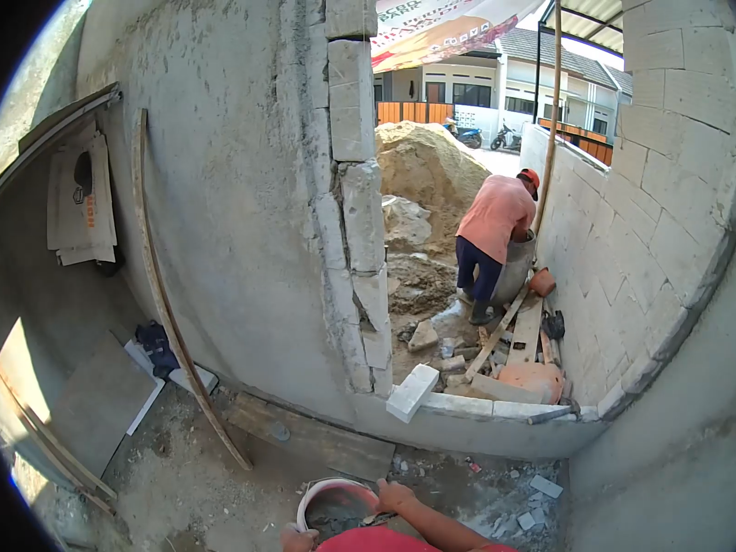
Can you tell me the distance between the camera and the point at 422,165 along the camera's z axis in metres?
3.343

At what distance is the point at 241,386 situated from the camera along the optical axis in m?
1.547

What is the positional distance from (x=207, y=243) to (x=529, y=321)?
199.3 centimetres

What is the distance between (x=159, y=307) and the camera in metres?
0.828

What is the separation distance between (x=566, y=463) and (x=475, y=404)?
2.798 ft

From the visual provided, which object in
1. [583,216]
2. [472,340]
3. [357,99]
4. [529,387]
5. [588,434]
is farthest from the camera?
[472,340]

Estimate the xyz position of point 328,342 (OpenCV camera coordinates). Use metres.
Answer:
(-0.136, 0.221, 0.923)

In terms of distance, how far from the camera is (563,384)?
1.244 metres

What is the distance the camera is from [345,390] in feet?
3.595

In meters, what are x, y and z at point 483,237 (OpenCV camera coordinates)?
(0.722, -0.247, 1.670)

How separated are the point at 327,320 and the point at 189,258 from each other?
0.620 m

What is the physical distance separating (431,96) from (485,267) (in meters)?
8.119

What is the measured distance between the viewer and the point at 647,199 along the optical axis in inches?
28.33

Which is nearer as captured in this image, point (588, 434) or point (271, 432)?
point (588, 434)

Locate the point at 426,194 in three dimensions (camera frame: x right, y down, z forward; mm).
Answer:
(703, -997, 3291)

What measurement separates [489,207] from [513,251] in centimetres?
44.6

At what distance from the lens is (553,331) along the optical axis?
62.95 inches

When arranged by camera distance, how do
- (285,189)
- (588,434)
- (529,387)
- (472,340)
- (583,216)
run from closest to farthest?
(285,189) < (588,434) < (529,387) < (583,216) < (472,340)

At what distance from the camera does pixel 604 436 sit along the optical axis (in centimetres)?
72.2

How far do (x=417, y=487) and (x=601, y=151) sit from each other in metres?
5.432

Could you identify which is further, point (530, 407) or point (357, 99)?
point (530, 407)

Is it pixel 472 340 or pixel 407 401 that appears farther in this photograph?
pixel 472 340

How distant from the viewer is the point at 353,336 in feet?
2.901
